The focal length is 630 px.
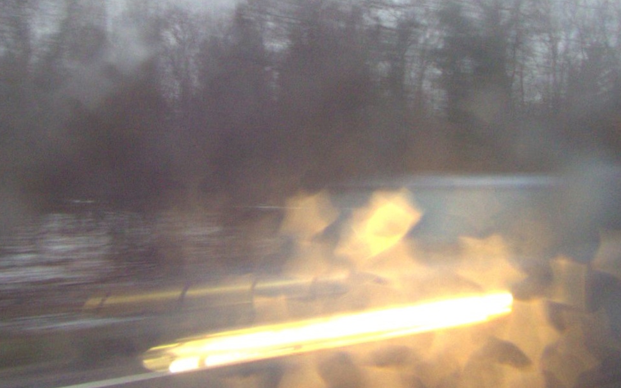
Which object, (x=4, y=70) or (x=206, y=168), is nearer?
(x=4, y=70)

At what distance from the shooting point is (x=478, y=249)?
4427 mm

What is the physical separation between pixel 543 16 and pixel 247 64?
33.7 feet

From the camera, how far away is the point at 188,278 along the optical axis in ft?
44.3

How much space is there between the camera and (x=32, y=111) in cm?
984

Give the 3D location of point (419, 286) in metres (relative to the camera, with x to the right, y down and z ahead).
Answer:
(0.71, 0.59, 4.40)

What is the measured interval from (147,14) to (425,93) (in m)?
11.3

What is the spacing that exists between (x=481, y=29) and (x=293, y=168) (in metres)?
10.1

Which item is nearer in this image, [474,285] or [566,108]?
[474,285]

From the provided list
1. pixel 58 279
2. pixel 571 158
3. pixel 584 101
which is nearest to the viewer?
pixel 58 279

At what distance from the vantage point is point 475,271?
4.18 metres

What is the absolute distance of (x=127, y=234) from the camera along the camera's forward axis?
11.9 meters

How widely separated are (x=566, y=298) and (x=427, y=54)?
17413 mm

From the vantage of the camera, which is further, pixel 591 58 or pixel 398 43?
pixel 398 43

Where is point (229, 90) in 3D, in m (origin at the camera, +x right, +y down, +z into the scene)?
(-1.52, -1.86, 11.52)

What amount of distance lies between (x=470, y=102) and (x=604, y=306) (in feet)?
56.0

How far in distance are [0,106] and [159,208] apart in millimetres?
3300

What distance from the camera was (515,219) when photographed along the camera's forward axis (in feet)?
20.0

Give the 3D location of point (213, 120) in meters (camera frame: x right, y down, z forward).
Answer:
(-2.09, -1.51, 13.26)

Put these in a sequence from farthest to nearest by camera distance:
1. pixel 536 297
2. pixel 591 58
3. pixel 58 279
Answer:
pixel 591 58 > pixel 58 279 > pixel 536 297

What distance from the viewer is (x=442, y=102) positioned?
67.7ft

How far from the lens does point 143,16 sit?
1211 centimetres

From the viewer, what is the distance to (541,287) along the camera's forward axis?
3932mm
